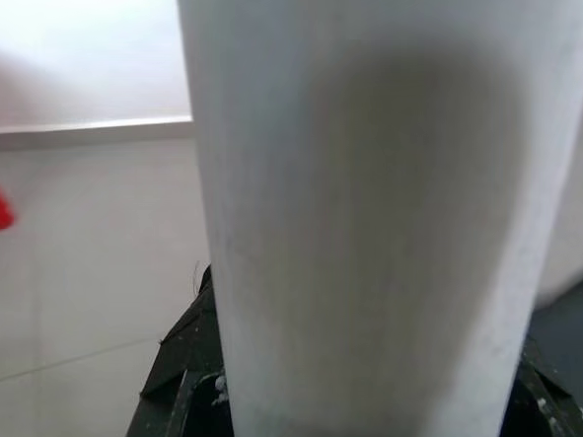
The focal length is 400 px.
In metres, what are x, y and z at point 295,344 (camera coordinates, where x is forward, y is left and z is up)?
(0.057, -0.001, -0.018)

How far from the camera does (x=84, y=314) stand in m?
0.844

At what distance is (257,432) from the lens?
0.061 metres

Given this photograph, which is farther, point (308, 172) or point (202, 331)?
point (202, 331)

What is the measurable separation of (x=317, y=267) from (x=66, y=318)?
3.072 feet

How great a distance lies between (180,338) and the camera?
7.0 cm

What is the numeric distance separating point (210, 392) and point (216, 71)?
47 millimetres

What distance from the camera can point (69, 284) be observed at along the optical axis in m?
0.873

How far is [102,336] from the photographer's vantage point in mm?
837

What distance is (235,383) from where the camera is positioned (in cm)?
6.2

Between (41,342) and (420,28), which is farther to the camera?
(41,342)

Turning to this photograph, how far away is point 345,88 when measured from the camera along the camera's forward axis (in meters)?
0.045

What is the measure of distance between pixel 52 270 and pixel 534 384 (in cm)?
100.0

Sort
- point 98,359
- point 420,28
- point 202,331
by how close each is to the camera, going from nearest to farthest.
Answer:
point 420,28
point 202,331
point 98,359

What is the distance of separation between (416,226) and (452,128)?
12 millimetres

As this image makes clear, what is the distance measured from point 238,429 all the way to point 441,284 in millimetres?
39

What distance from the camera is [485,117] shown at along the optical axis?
0.046 meters

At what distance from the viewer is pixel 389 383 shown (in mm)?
57

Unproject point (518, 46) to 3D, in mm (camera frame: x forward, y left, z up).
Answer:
(44, -26, 19)

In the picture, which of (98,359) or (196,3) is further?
(98,359)

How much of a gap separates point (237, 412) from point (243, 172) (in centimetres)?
3.8

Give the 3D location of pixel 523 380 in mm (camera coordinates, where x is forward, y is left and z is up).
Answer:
(64, -38, -26)

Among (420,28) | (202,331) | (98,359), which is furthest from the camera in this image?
(98,359)
